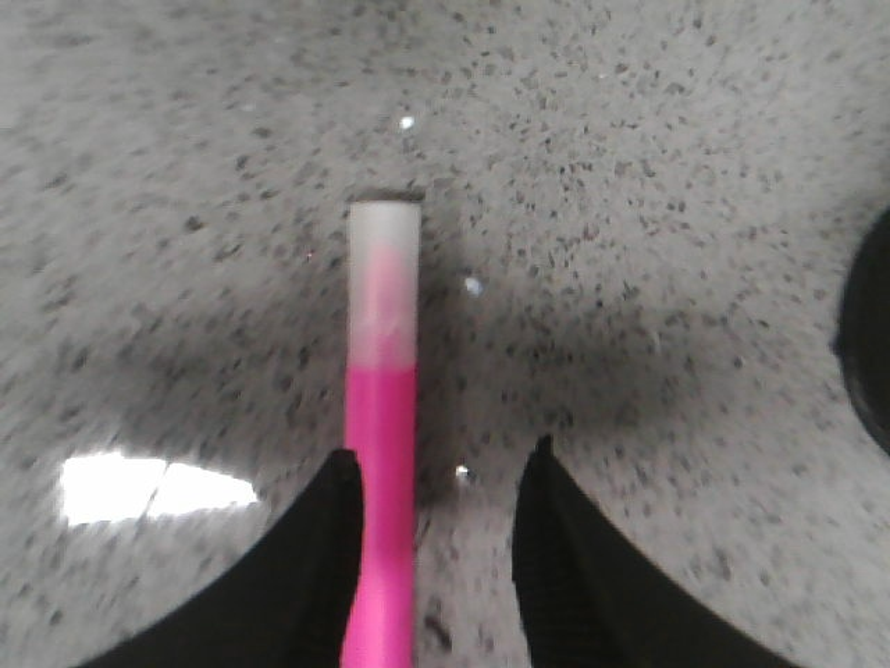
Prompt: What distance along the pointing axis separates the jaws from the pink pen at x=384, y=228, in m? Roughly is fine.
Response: 0.05

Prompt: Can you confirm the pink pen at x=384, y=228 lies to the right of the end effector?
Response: no

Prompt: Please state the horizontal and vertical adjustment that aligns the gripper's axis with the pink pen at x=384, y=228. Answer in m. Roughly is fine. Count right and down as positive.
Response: (-0.01, -0.04)

